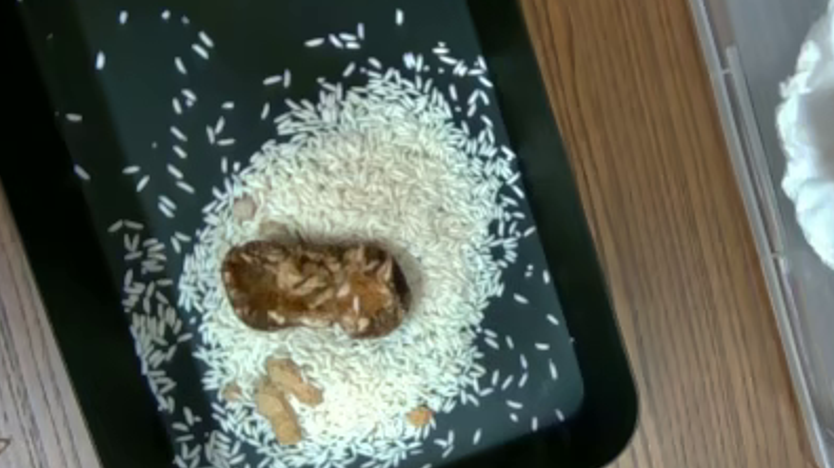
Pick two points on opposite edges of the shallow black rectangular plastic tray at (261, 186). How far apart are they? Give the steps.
Actual size: about 19.1 cm
Endpoints: (31, 269), (543, 85)
Size in pixels = sqrt((543 - 31)^2 + (269 - 85)^2) = 544 px
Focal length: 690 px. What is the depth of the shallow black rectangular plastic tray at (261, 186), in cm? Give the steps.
Depth = focal length * actual size / size in pixels = 690 * 19.1 / 544 = 24.2 cm
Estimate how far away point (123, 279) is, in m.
0.263
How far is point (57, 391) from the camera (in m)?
0.261
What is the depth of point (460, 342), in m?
0.285
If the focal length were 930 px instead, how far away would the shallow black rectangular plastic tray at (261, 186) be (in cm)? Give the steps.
Depth = focal length * actual size / size in pixels = 930 * 19.1 / 544 = 32.7 cm
